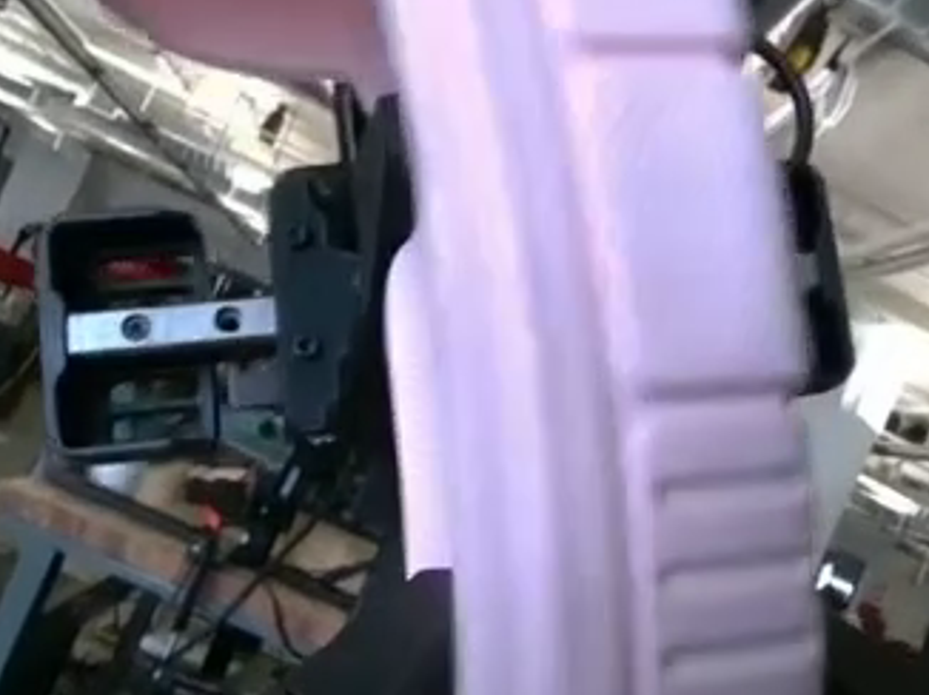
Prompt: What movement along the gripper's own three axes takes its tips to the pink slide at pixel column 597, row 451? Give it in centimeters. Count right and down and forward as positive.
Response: -0.4, -3.2, -3.1

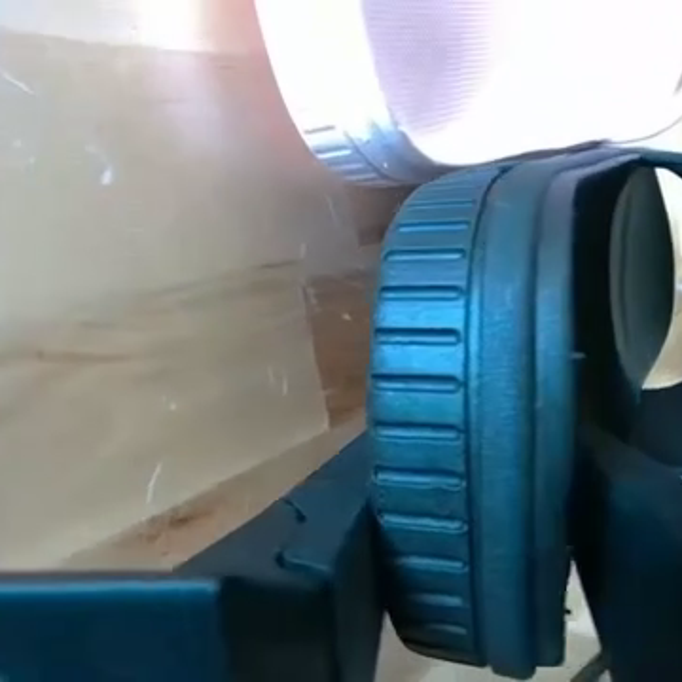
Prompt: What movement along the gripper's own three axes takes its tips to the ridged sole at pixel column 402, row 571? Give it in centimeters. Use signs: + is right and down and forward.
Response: -1.4, 0.1, -3.0

